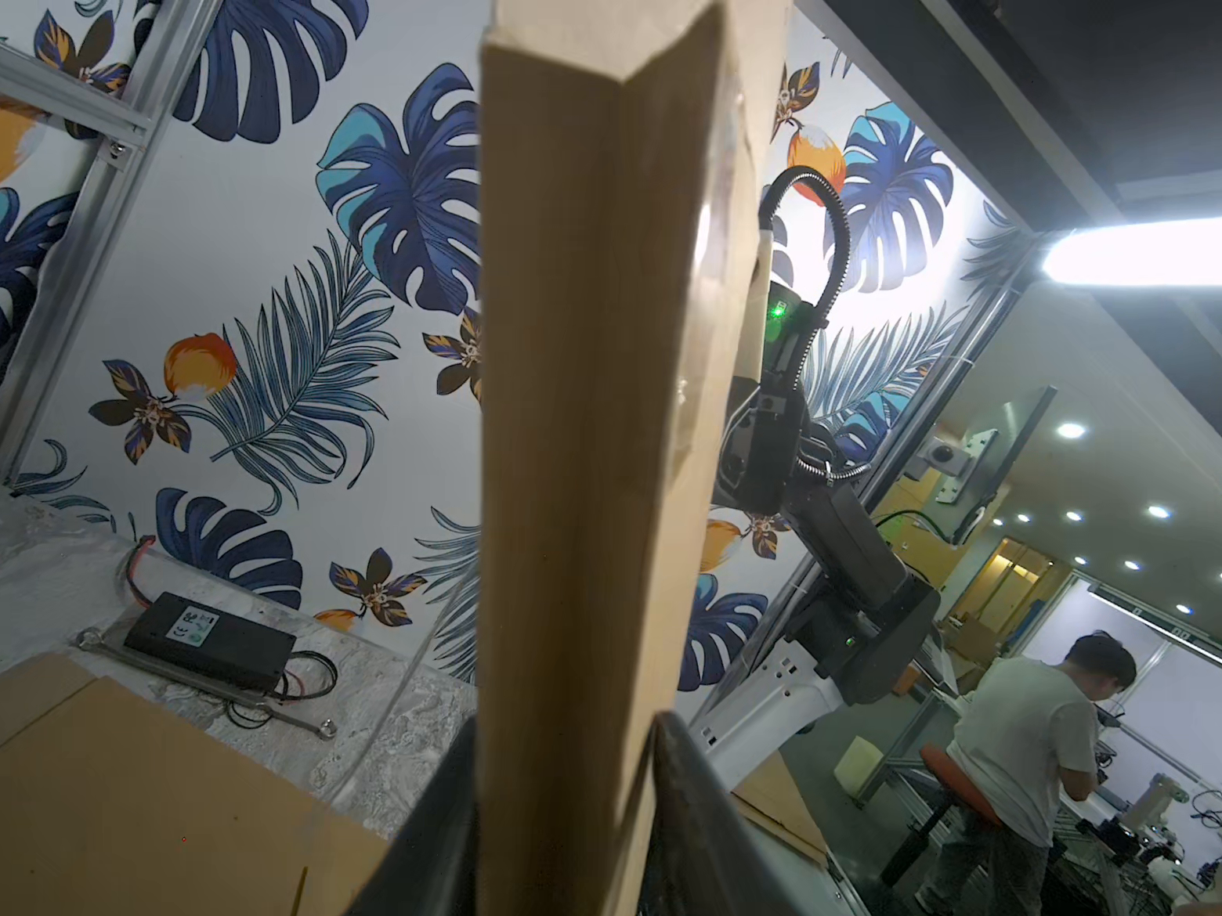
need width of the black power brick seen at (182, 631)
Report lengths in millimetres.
It measures about 62 millimetres.
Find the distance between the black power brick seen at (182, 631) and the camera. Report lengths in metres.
Looks like 0.522 metres.
